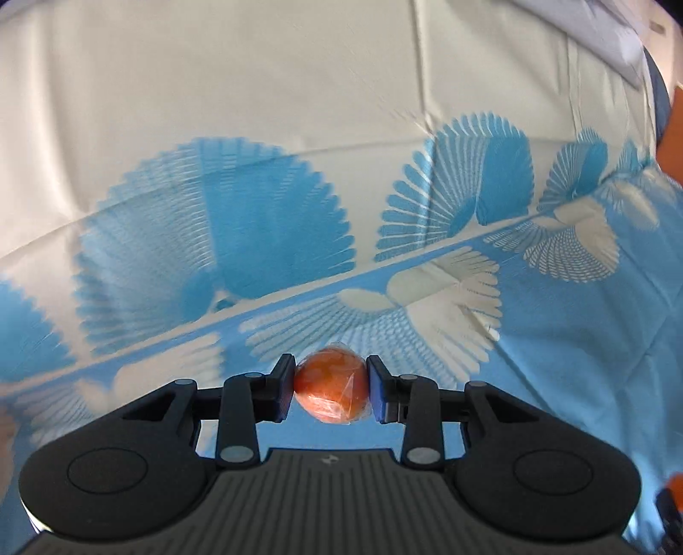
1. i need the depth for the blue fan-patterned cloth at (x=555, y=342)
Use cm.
24.1 cm.
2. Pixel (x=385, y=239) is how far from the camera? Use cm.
29.4 cm.
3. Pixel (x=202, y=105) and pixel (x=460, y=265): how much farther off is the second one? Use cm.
13.6 cm.
